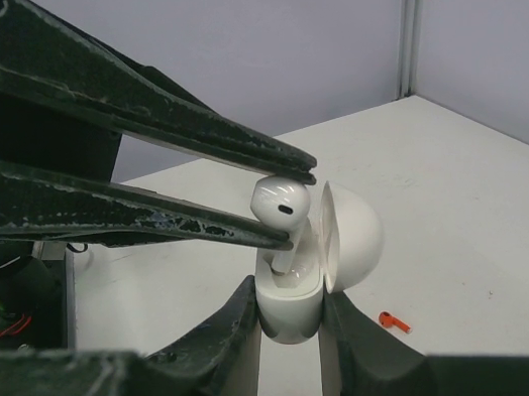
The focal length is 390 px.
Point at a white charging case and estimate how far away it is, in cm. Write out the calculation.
Position in the image: (339, 253)
Edge pixels: (260, 320), (366, 203)
Size in the image = √((366 - 260)² + (320 - 203)²) = 158 px
True size ≈ 4.7 cm
Distance from the camera = focal length × true size / size in the image = 390 × 4.7 / 158 = 11.6 cm
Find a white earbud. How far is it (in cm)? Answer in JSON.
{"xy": [281, 201], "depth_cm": 10.4}
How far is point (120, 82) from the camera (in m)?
0.089
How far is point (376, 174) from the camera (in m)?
0.607
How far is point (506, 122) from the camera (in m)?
0.689
